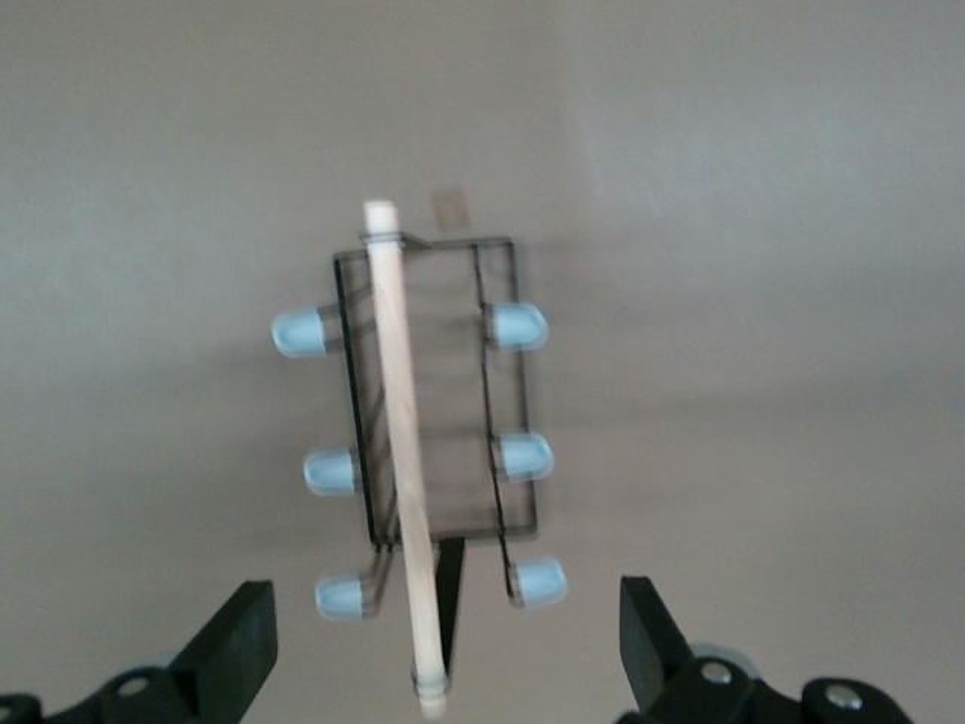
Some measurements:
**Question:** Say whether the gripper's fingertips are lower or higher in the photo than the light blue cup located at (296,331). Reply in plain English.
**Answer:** In the photo, the gripper's fingertips appear lower than the light blue cup located at (296,331).

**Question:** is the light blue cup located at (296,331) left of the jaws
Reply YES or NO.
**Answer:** YES

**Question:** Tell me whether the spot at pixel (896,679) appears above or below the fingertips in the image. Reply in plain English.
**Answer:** In the image, the spot at pixel (896,679) is below the fingertips.

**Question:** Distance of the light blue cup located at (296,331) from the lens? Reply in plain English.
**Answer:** The distance between the lens and the light blue cup located at (296,331) is 28.7 cm.

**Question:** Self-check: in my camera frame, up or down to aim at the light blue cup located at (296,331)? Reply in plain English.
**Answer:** Judging by the wrist camera, the tool tip reaches alignment with the light blue cup located at (296,331) by moving up.

